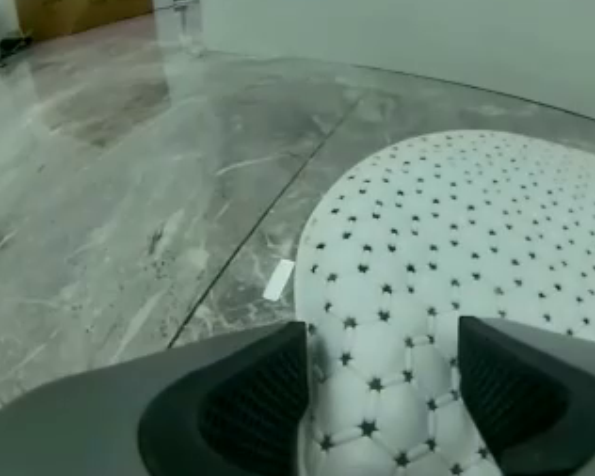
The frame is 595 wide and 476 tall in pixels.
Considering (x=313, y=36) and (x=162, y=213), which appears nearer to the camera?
(x=162, y=213)

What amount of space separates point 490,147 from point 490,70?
0.21m

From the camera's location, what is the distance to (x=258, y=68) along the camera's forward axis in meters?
0.37

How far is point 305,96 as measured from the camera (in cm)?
28.9

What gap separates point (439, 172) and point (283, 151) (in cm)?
11.9

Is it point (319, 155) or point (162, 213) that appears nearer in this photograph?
point (162, 213)

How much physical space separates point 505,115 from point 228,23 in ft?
1.54

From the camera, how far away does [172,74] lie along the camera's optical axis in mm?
373

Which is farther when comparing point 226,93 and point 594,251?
point 226,93

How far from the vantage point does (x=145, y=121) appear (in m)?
0.27

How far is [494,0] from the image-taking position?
228 millimetres

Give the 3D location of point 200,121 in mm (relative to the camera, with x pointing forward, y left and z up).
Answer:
(257, 95, 105)

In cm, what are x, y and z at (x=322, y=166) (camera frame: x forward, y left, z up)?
(19.8, -1.7, 5.1)

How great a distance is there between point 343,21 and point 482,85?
0.23 metres

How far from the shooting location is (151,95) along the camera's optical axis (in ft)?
1.04

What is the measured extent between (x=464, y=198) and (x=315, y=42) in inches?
14.53

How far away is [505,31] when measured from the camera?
0.813 ft

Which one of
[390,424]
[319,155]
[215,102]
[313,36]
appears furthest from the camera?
[313,36]

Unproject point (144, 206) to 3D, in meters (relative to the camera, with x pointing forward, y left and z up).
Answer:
(0.182, 0.099, 0.018)

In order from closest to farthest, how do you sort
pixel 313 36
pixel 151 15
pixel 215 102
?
pixel 215 102, pixel 313 36, pixel 151 15

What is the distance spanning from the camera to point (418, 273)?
135mm

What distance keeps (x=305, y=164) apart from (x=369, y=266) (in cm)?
9.4

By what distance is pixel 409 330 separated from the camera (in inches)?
4.53
